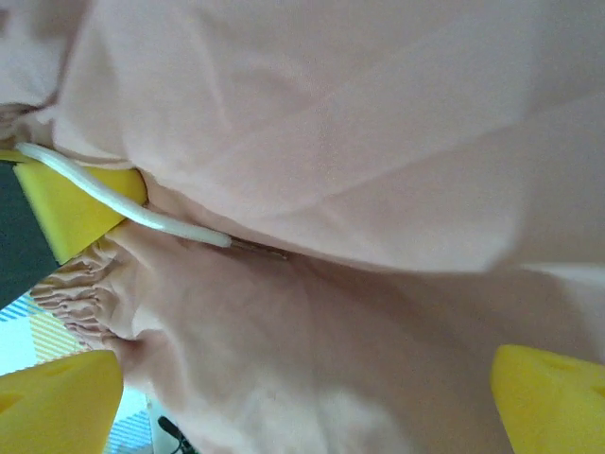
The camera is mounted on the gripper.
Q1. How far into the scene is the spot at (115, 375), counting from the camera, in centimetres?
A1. 9.3 cm.

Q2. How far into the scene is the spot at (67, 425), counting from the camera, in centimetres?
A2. 7.5 cm.

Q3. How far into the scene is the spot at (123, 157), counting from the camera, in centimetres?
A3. 14.7 cm.

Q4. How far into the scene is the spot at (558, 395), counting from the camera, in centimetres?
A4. 7.0 cm.

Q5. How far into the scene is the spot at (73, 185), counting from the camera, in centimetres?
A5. 13.2 cm.

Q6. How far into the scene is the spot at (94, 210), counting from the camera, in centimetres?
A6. 14.0 cm.

